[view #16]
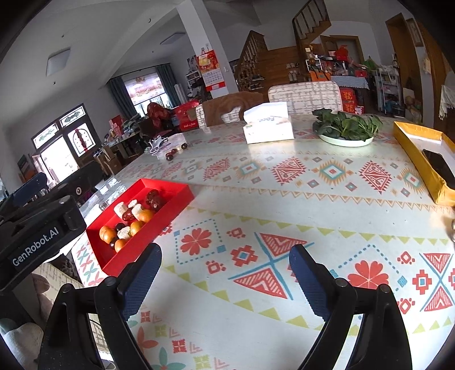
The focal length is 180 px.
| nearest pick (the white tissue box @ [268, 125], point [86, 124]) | the white tissue box @ [268, 125] |
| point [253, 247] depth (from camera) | 22.1 cm |
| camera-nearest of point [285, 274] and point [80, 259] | point [285, 274] |
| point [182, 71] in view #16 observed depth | 573.5 cm |
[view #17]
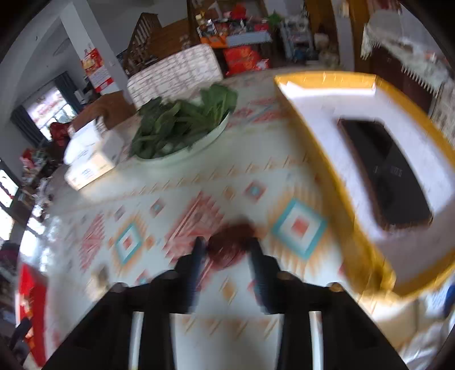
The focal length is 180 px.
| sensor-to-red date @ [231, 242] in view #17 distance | 12.8 cm |
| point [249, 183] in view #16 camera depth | 34.3 cm |
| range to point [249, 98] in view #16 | 88.7 cm |
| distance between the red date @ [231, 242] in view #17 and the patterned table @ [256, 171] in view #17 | 8.7 cm |
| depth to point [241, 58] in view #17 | 146.5 cm |
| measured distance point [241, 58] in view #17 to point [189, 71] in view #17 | 137.4 cm |
